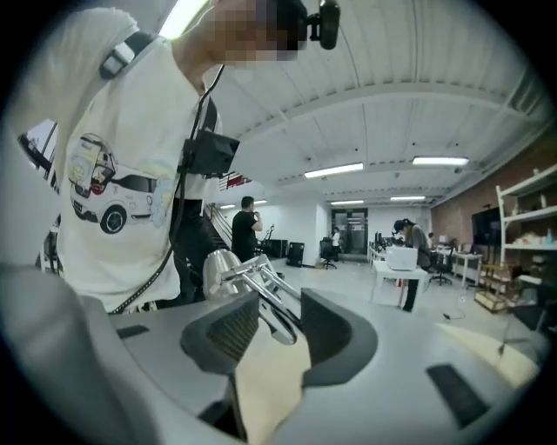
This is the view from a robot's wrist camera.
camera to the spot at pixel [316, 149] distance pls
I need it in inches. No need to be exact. It's 92 in away.
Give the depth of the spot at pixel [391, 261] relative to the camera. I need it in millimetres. The depth is 1227 mm.
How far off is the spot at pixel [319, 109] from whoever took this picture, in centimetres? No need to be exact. Roughly 127 cm from the viewpoint.
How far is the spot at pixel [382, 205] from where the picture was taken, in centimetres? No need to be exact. The camera is 430 cm from the spot at pixel [382, 205].
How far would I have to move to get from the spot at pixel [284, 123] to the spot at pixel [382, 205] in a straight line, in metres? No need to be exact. About 4.82 m, straight-line.
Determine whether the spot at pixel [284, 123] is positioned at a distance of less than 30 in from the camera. No
